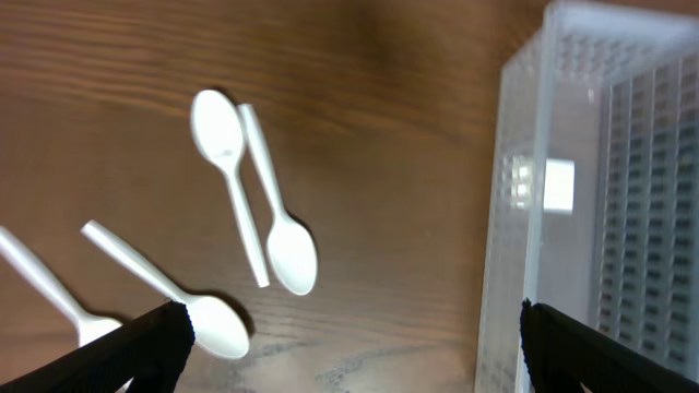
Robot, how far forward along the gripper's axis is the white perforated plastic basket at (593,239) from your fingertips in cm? 20.4 centimeters
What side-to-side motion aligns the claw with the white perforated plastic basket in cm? 22.3 centimeters to the right
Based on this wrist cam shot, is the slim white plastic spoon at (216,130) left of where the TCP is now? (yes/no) yes
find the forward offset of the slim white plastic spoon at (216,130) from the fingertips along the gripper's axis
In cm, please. 21.6 centimeters
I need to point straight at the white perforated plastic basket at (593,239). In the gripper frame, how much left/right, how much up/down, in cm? 22.3 centimeters to the right and 10.6 centimeters down
